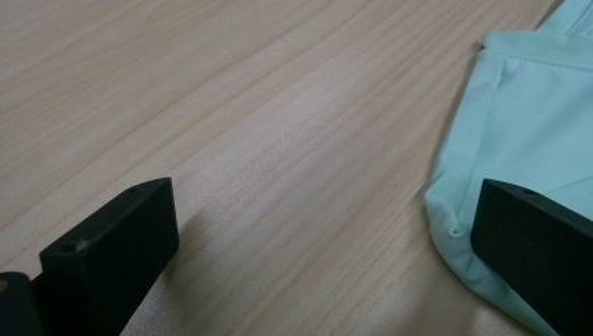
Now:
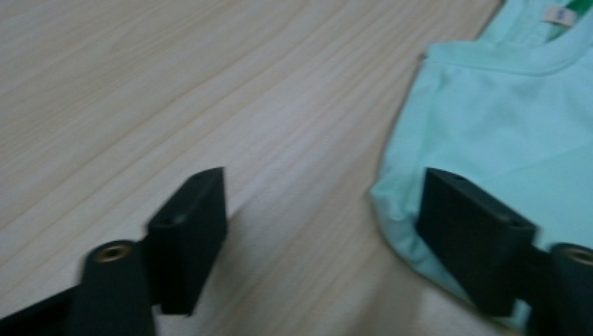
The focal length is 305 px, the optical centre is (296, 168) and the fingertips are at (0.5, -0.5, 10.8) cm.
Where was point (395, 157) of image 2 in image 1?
[450, 159]
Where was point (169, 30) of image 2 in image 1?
[208, 1]
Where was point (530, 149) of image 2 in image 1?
out of view
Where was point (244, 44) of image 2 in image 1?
[286, 19]
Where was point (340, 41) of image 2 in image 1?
[389, 22]
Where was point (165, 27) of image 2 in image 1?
out of view
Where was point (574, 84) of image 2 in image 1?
out of view
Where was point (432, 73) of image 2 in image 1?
[492, 67]
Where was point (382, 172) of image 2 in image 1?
[436, 175]
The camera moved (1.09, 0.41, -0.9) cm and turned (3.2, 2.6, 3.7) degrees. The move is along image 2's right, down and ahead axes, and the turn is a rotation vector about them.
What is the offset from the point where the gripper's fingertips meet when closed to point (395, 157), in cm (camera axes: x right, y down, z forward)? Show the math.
In image 1: (450, 159)
Lens distortion: small
Corrected for the turn = (450, 159) rotated by (-3.2, -2.6, -3.7) degrees = (433, 167)
Shift in x = 433 - 395 = 38 px
Pixels from centre = 433 - 296 = 137 px
Depth = (focal length * move right - pixels from centre * move ahead) / shift = (305 * 1.09 - 137 * (-0.9)) / 38 = (332.45 - (-123.3)) / 38 = 455.75 / 38 = 12.0 cm
Right of the camera = (x - centre x) * depth / focal length = (395 - 296) * 12.0 / 305 = 3.9 cm
Down from the camera = (y - centre y) * depth / focal length = (157 - 168) * 12.0 / 305 = -0.4 cm
From the fingertips = (right, down, depth) - fingertips = (3.9, -0.4, 12.0) - (0.5, -0.5, 10.8) = (3.4, 0.1, 1.2) cm
Between the fingers? maybe
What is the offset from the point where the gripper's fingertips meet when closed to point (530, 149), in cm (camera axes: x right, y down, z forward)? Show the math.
In image 1: out of view, so can't triangulate
Estimated depth: about 12.4 cm
Right of the camera = (x - centre x) * depth / focal length = (530 - 296) * 12.4 / 305 = 9.5 cm
Down from the camera = (y - centre y) * depth / focal length = (149 - 168) * 12.4 / 305 = -0.8 cm
From the fingertips = (right, down, depth) - fingertips = (9.5, -0.8, 12.4) - (0.5, -0.5, 10.8) = (9.0, -0.3, 1.6) cm
Between the fingers? no
